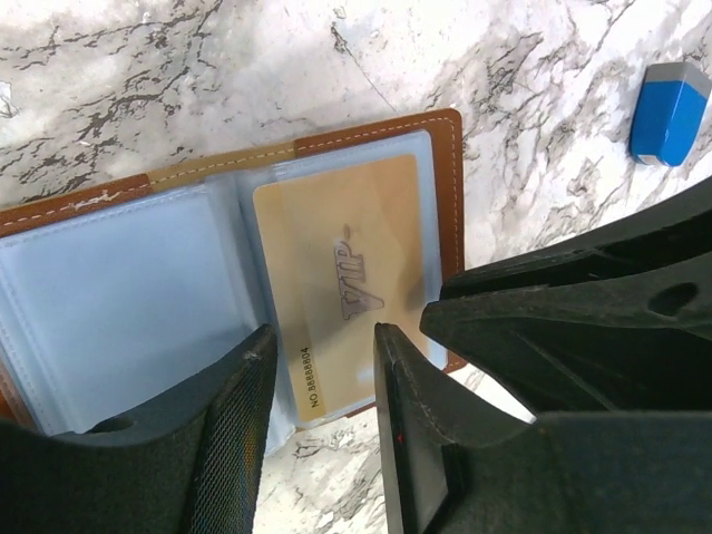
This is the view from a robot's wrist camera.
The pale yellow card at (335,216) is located 4 centimetres from the end effector's fingertips.
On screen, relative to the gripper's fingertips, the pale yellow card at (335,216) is higher.
